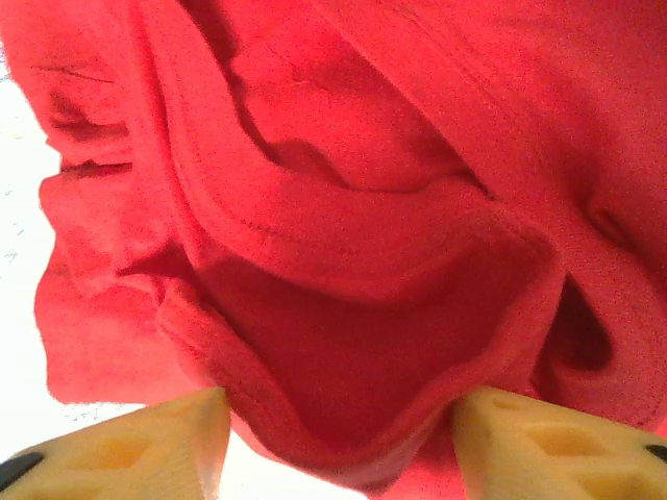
Input: I'd like the distance from the camera to the point at (282, 286). Tell me briefly.
Output: The z-distance from the camera to the point at (282, 286) is 12.0 centimetres.
Input: I'd like the distance from the camera to the point at (519, 430). Tell me briefly.
Output: The z-distance from the camera to the point at (519, 430) is 6.8 centimetres.
Input: I'd like the distance from the camera to the point at (199, 376). Tell me briefly.
Output: The z-distance from the camera to the point at (199, 376) is 10.3 centimetres.
